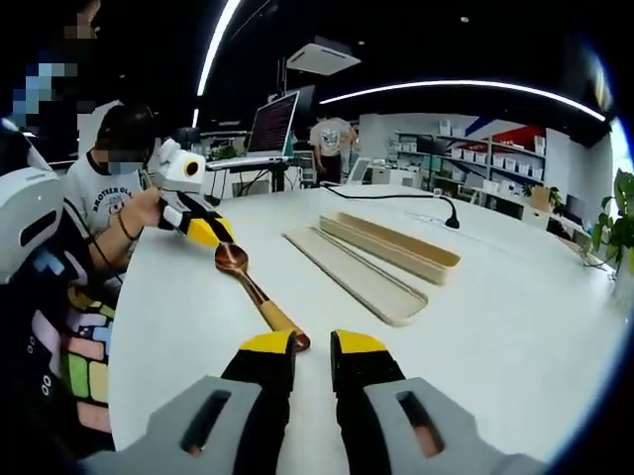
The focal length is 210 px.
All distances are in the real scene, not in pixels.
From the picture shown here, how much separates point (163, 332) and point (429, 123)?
5.781 m

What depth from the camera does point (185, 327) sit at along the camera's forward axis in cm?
13.9

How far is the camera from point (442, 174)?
4.143 metres

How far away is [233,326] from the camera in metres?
0.149

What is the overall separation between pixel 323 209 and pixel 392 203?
252 millimetres

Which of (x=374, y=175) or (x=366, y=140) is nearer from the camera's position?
(x=374, y=175)

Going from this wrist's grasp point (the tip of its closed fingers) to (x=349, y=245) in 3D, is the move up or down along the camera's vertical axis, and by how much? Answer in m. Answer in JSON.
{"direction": "up", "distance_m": 0.042}

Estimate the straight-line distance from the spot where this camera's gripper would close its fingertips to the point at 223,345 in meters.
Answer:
0.082

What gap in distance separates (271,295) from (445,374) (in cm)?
16.5

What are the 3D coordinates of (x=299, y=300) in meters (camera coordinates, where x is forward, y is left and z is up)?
(0.187, 0.013, -0.059)

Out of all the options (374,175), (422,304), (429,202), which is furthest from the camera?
(374,175)

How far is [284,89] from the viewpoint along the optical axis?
2.366ft

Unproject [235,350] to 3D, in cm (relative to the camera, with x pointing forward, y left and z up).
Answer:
(12.6, 5.6, -8.2)

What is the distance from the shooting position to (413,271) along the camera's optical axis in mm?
230

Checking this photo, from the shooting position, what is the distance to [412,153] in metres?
4.662

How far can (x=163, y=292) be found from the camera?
0.575ft

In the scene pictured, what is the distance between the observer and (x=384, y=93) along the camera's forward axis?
4188 mm

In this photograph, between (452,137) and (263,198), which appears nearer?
(263,198)

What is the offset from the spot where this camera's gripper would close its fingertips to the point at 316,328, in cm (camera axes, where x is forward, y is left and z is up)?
(2.7, 0.9, -1.7)

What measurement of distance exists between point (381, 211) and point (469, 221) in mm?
274

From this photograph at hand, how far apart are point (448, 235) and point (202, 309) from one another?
431 millimetres

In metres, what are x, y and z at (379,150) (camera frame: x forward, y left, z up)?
(5.304, -1.851, 2.412)

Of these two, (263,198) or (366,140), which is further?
(366,140)

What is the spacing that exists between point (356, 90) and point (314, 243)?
4911mm

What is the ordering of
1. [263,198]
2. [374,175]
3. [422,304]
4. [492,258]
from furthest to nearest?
[374,175] > [263,198] > [492,258] > [422,304]

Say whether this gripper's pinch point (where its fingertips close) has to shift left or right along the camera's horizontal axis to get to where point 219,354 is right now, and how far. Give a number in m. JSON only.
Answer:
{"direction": "left", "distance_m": 0.078}

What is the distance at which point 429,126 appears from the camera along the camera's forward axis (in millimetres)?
4107
